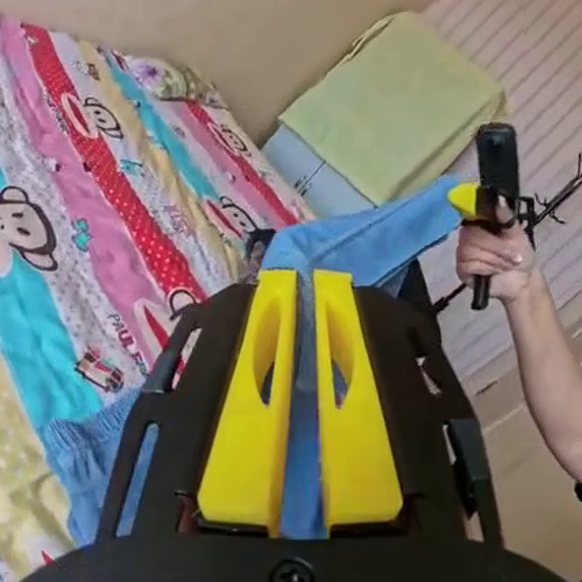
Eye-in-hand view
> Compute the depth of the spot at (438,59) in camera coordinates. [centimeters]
roughly 223.3 cm
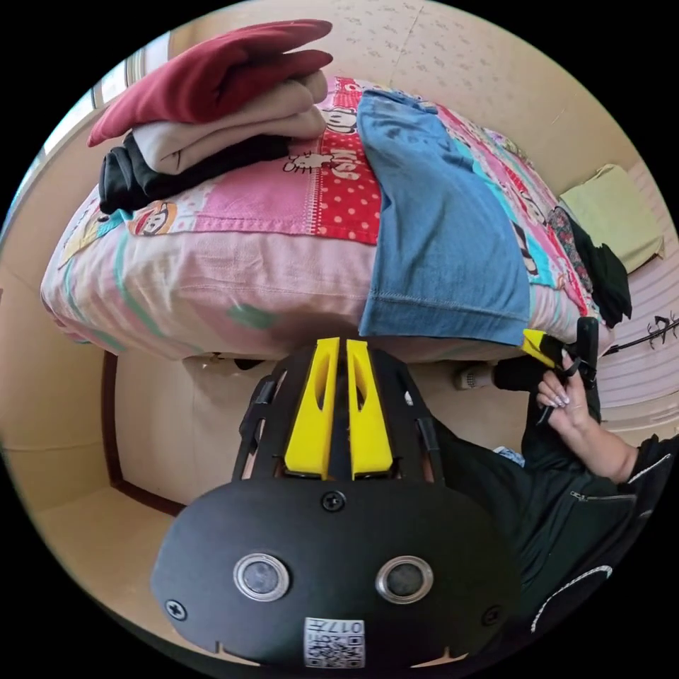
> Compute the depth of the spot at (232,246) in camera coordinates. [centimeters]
roughly 18.8 cm
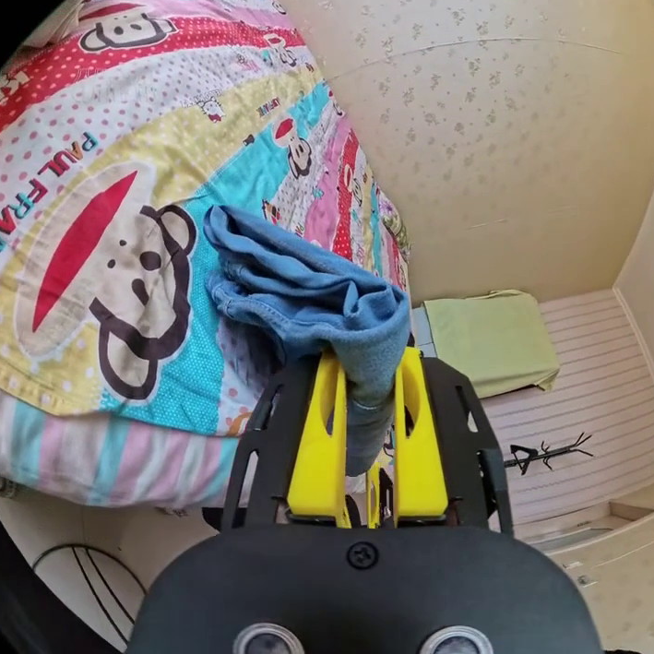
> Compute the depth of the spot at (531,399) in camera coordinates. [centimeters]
roughly 213.1 cm
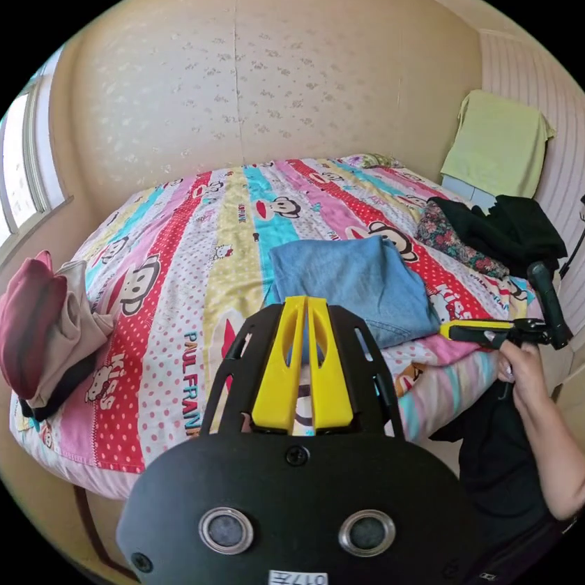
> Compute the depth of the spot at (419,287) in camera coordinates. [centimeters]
roughly 37.4 cm
